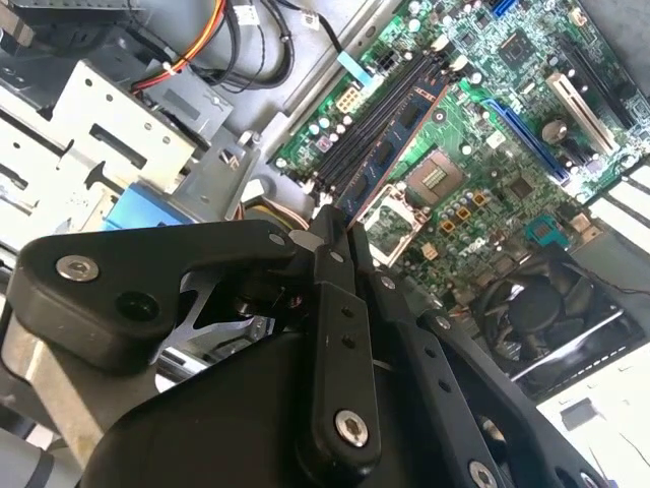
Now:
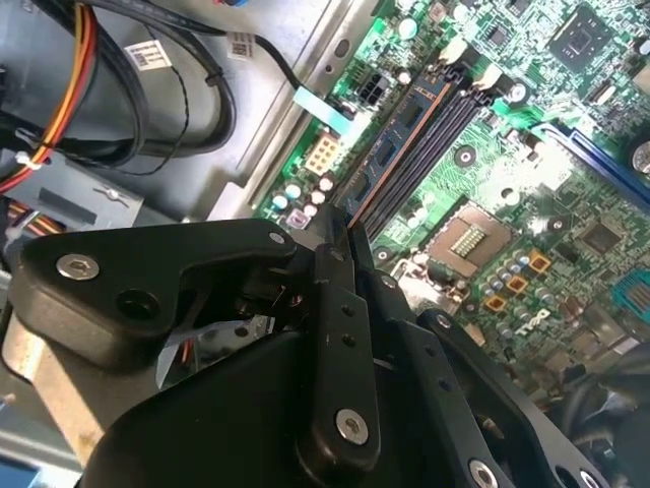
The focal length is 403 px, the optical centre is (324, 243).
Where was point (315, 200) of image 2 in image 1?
[338, 130]
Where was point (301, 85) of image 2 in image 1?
[343, 50]
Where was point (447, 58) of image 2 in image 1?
[435, 47]
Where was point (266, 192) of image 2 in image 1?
[303, 123]
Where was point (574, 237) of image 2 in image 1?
[504, 184]
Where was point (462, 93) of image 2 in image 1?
[442, 71]
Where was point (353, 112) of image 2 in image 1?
[373, 73]
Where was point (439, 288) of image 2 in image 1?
[410, 208]
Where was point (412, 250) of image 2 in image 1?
[396, 179]
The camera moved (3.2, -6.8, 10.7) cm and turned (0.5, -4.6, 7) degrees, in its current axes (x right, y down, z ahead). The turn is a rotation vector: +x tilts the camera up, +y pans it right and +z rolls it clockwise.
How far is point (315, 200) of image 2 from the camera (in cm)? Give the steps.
Same point in image 1: (338, 130)
Lens distortion: small
Corrected for the turn = (338, 130) rotated by (-0.5, 4.6, -7) degrees = (357, 130)
Shift in y = 130 - 200 = -70 px
Pixels from centre = 130 - 243 = -113 px
Depth = (focal length × move down - pixels from centre × move ahead) / shift = (403 × (-6.8) - (-113) × 10.7) / (-70) = (-2740.4 - (-1209.1)) / (-70) = -1531.3 / (-70) = 21.9 cm
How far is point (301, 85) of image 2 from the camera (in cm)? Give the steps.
Same point in image 1: (343, 50)
Lens distortion: small
Corrected for the turn = (343, 50) rotated by (-0.5, 4.6, -7) degrees = (352, 51)
Shift in x = 352 - 301 = 51 px
Pixels from centre = 352 - 324 = 28 px
Depth = (focal length × move right - pixels from centre × move ahead) / shift = (403 × 3.2 - 28 × 10.7) / 51 = (1289.6 - 299.6) / 51 = 990 / 51 = 19.4 cm
